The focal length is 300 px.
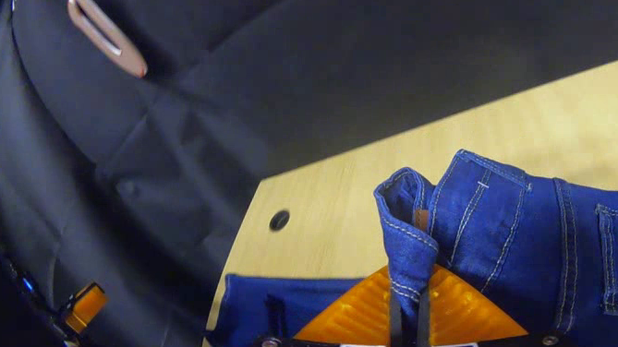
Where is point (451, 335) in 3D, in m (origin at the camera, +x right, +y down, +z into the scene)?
(0.042, 0.065, 0.079)

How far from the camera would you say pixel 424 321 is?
0.09 m

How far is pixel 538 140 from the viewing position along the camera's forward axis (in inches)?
9.84

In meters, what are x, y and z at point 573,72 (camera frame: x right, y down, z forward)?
(0.340, -0.148, 0.251)

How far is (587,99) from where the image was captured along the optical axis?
221 millimetres

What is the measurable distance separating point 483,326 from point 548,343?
0.091 ft

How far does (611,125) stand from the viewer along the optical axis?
181mm

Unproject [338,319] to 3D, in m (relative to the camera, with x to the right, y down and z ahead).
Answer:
(0.006, 0.062, 0.098)

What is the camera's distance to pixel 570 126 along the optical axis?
0.23m

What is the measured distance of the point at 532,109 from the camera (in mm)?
277

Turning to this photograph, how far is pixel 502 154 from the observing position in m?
0.28

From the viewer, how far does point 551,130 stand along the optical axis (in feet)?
0.79

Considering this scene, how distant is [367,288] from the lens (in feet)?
0.38
